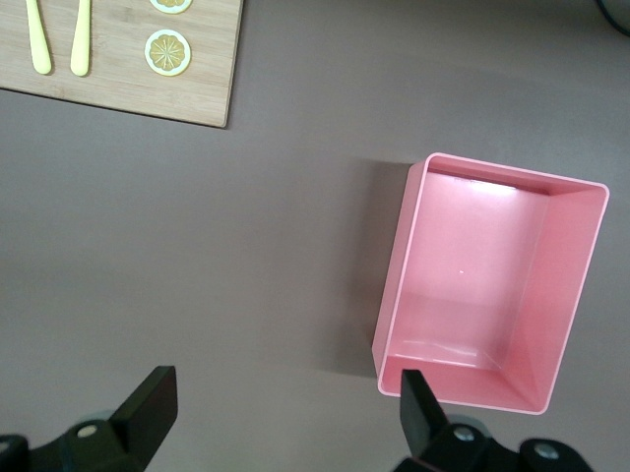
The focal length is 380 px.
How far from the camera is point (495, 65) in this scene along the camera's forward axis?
0.55 meters

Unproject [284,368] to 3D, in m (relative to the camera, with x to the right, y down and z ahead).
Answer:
(-0.052, 0.208, 0.606)

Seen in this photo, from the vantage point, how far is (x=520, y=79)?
1.805ft

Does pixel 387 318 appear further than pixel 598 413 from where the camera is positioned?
No

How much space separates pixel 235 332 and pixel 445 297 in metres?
0.33

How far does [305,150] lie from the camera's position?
0.55 meters

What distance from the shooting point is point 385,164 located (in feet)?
1.84

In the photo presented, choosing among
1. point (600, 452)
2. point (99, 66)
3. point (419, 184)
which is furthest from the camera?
point (600, 452)

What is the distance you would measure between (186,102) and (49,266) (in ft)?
1.05

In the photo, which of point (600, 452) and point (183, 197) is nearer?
point (183, 197)

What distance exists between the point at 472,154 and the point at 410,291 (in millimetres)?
226

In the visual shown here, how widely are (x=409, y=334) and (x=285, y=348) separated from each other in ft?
0.65

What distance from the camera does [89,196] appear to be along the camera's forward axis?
550 millimetres

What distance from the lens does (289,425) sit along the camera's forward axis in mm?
622

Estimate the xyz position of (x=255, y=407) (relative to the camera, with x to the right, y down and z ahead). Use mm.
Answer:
(-101, 276, 615)

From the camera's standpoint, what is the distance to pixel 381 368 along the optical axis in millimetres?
510

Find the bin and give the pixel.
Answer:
(392,270)

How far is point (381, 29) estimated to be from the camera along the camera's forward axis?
532 mm
